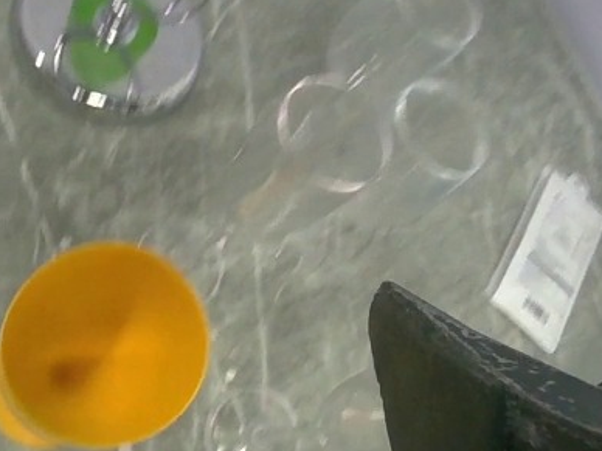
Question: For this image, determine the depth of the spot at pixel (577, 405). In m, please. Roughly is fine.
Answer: 0.08

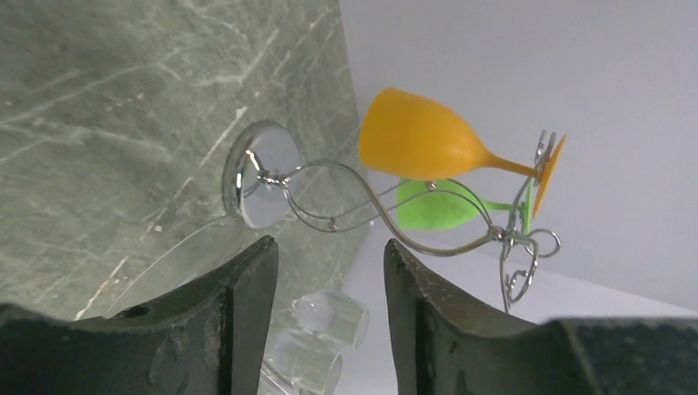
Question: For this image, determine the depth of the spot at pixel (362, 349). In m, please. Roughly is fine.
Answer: 0.90

